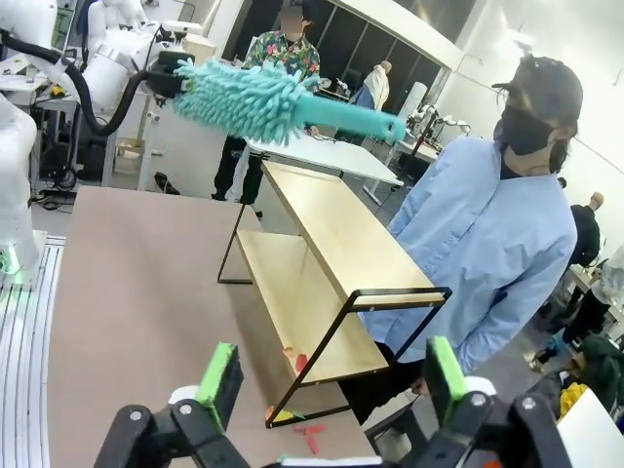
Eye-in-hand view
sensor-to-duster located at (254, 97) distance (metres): 0.45
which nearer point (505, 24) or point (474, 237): point (474, 237)
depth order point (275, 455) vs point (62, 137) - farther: point (62, 137)
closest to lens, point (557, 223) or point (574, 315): point (557, 223)
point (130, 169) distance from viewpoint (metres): 2.49
